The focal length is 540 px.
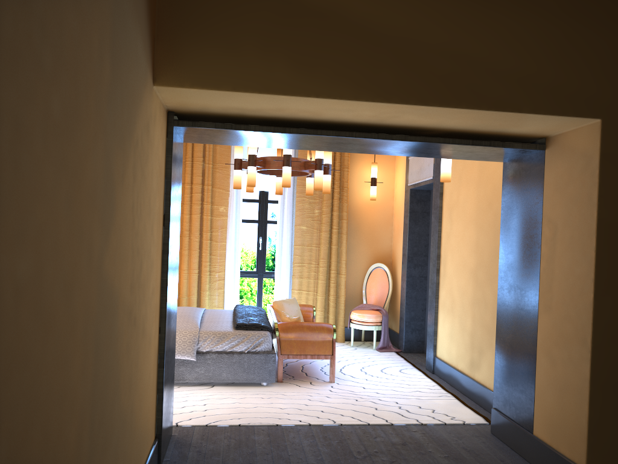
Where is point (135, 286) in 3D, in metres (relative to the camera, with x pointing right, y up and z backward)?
(-0.80, -0.20, -2.46)

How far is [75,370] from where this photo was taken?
5.18 feet

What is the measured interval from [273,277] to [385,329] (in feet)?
6.00

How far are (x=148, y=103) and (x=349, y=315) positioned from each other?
5156 mm

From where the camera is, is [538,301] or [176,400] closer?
[538,301]

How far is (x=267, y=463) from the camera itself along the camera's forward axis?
3.45 meters

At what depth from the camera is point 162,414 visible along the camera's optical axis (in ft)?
10.8

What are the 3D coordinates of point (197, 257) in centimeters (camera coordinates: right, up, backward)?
(-151, -20, -727)

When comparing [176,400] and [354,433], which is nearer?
[354,433]

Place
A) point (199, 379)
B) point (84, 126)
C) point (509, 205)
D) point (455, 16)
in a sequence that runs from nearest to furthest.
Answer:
point (84, 126)
point (455, 16)
point (509, 205)
point (199, 379)

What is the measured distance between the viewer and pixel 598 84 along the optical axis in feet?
9.98

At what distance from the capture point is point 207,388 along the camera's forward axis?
503 centimetres

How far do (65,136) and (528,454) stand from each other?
351 cm

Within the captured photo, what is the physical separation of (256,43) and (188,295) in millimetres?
5009

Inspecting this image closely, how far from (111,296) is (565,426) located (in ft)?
9.13

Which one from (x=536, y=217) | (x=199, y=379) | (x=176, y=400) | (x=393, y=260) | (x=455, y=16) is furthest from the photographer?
(x=393, y=260)

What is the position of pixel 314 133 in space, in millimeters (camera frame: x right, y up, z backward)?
(32, 696, -3388)

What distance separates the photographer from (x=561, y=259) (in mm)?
3372

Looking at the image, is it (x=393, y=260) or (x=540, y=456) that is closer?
(x=540, y=456)

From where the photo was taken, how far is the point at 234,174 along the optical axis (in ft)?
18.5

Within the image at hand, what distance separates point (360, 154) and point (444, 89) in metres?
4.86

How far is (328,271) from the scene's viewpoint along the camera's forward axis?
7590 millimetres

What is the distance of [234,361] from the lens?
5.11 metres
